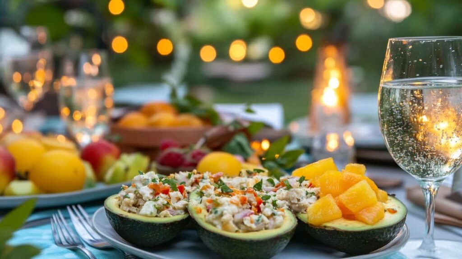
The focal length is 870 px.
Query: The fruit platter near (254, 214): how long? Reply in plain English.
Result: The longest visible dimension of the fruit platter near (254, 214) is 316 mm.
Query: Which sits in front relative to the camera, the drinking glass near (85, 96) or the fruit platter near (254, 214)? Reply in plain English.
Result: Of the drinking glass near (85, 96) and the fruit platter near (254, 214), nearest the camera position is the fruit platter.
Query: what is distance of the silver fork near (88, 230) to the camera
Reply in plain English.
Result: The camera is separated from the silver fork near (88, 230) by 982 mm.
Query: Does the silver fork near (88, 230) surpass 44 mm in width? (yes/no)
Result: No.
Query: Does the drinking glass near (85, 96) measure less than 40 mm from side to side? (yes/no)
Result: No.
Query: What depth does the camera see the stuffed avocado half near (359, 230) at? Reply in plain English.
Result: Along the camera's viewing axis, the stuffed avocado half near (359, 230) is 860 mm out.
